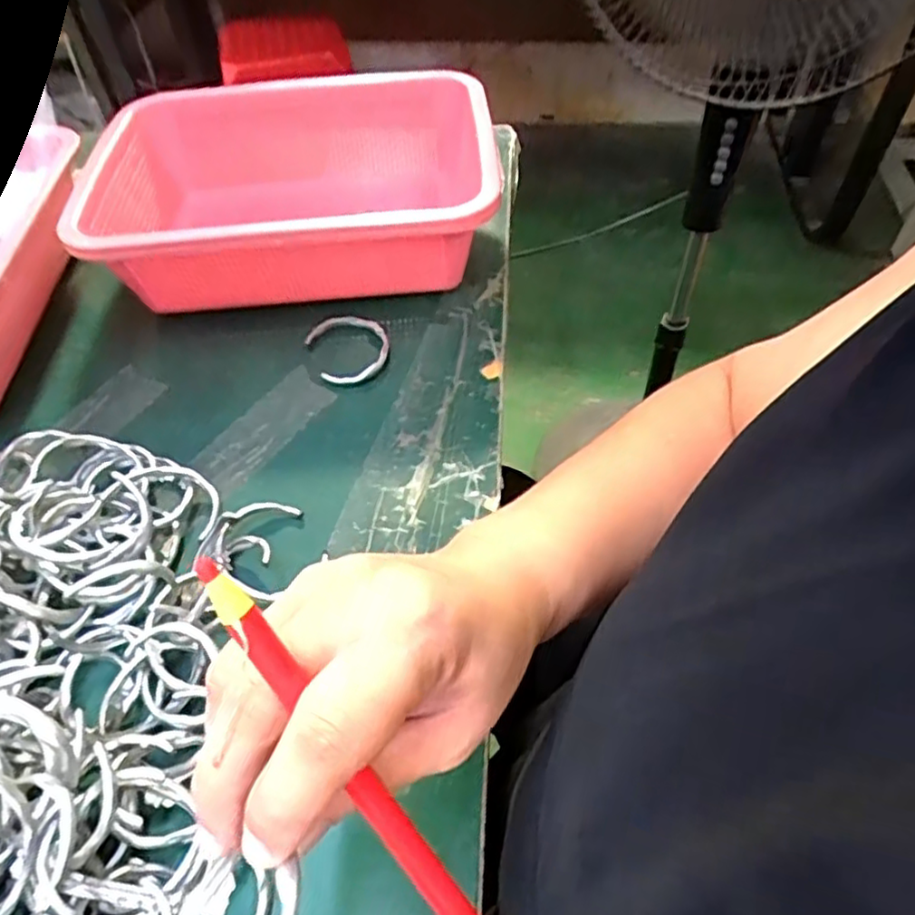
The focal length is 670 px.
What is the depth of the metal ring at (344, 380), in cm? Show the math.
Opposite edges: (304, 344), (390, 344)
True size ~ 6.3 cm
Size in the image = 390 - 304 = 86 px
Distance from the camera = focal length * true size / size in the image = 670 * 6.3 / 86 = 49.1 cm
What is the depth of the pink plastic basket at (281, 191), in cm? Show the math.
Opposite edges: (58, 220), (504, 183)
True size ~ 35.5 cm
Size in the image = sqrt((504 - 58)**2 + (220 - 183)**2) = 448 px
Distance from the camera = focal length * true size / size in the image = 670 * 35.5 / 448 = 53.1 cm
